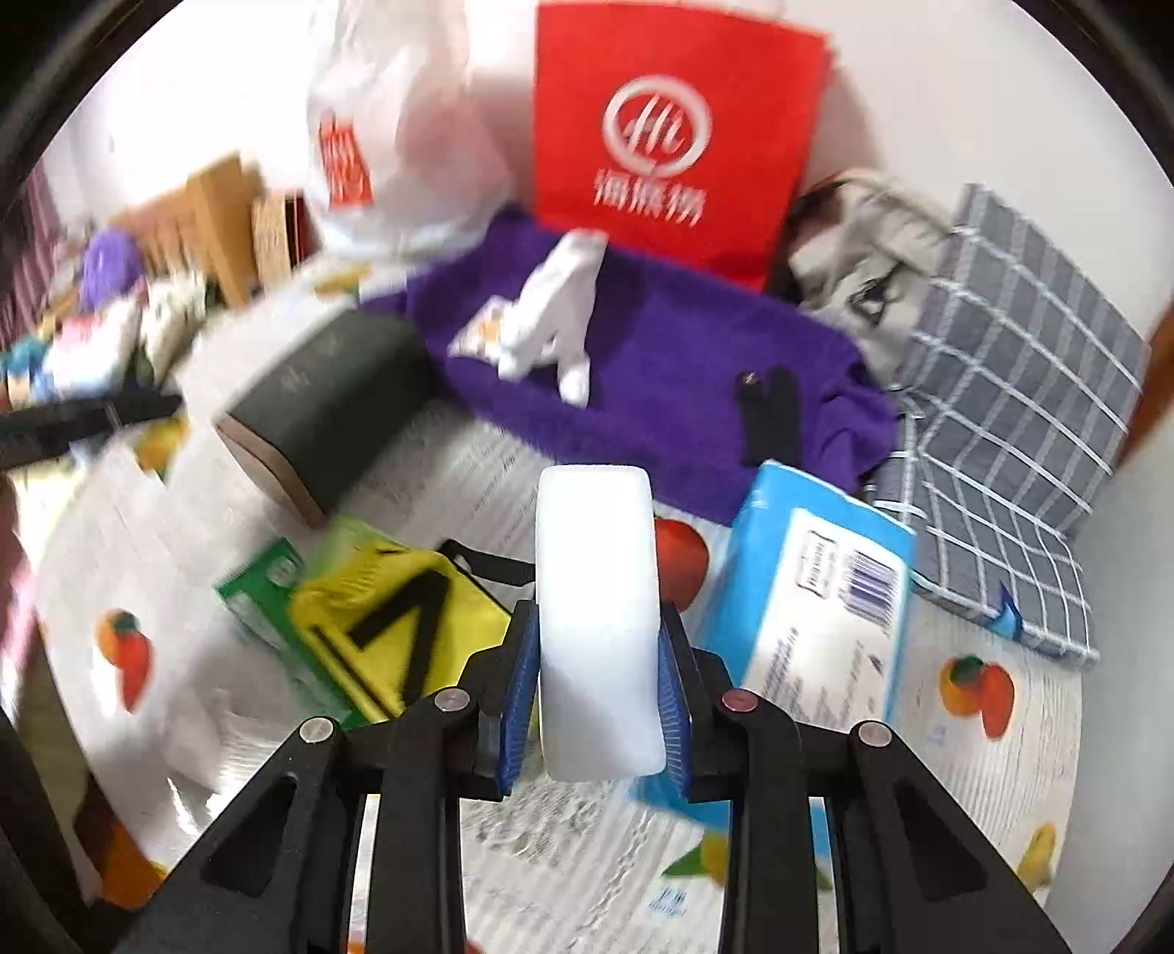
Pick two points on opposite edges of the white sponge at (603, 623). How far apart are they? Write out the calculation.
True size ≈ 3.0 cm
Endpoints: (540, 626), (660, 621)
Apparent size = √((660 − 540)² + (626 − 621)²) = 120 px
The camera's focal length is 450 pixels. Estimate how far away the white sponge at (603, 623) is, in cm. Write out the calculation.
Distance from the camera = focal length × true size / apparent size = 450 × 3.0 / 120 = 11.2 cm
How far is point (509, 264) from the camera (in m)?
0.366
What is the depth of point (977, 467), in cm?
26.9
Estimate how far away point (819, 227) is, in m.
0.304
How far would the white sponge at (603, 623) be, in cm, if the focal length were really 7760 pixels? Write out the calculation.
Distance from the camera = focal length × true size / apparent size = 7760 × 3.0 / 120 = 194.0 cm
